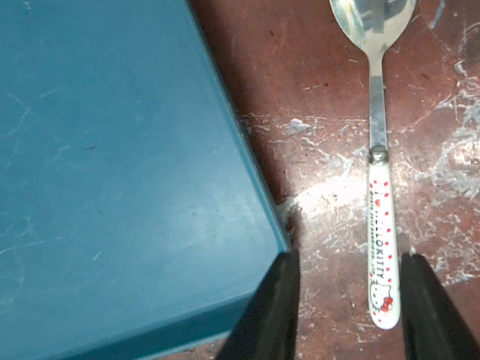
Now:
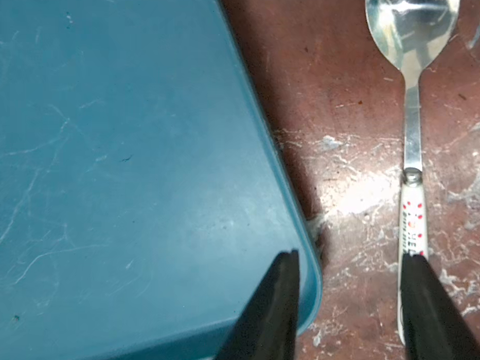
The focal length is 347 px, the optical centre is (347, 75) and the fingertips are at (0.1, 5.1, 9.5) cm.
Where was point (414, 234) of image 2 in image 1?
[381, 212]
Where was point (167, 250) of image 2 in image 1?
[136, 239]
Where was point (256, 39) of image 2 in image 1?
[221, 23]
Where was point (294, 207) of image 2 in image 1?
[263, 192]
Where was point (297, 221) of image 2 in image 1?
[266, 206]
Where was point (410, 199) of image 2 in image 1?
[377, 178]
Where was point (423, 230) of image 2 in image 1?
[389, 208]
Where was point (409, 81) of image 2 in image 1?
[373, 62]
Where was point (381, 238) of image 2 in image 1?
[351, 219]
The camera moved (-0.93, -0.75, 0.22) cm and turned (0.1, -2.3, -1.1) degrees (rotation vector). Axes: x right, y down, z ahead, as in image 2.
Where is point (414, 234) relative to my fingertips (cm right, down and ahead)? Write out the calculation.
In image 1: (381, 212)
Lens distortion: small
Corrected for the turn = (381, 212) rotated by (-0.1, 2.3, 1.1) degrees = (392, 214)
Shift in x = 392 - 414 = -22 px
Pixels from centre = 392 - 347 = 45 px
Depth = (focal length × move right - pixels from centre × move ahead) / shift = (347 × (-0.93) - 45 × 0.22) / (-22) = (-322.71 - 9.9) / (-22) = -332.61 / (-22) = 15.1 cm
Right of the camera ≈ 2.9 cm
Down from the camera ≈ 6.5 cm
From the fingertips = (right, down, depth) - fingertips = (2.9, 6.5, 15.1) - (0.1, 5.1, 9.5) = (2.8, 1.4, 5.6) cm
Between the fingers? no
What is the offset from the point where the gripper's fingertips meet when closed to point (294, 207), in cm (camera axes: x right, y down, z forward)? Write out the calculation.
In image 1: (263, 192)
Lens distortion: small
Corrected for the turn = (263, 192) rotated by (-0.1, 2.3, 1.1) degrees = (275, 190)
Shift in x = 275 - 294 = -19 px
Pixels from centre = 275 - 347 = -72 px
Depth = (focal length × move right - pixels from centre × move ahead) / shift = (347 × (-0.93) - (-72) × 0.22) / (-19) = (-322.71 - (-15.84)) / (-19) = -306.87 / (-19) = 16.2 cm
Right of the camera ≈ -2.5 cm
Down from the camera ≈ 5.8 cm
From the fingertips = (right, down, depth) - fingertips = (-2.5, 5.8, 16.2) - (0.1, 5.1, 9.5) = (-2.6, 0.7, 6.7) cm
Between the fingers? no
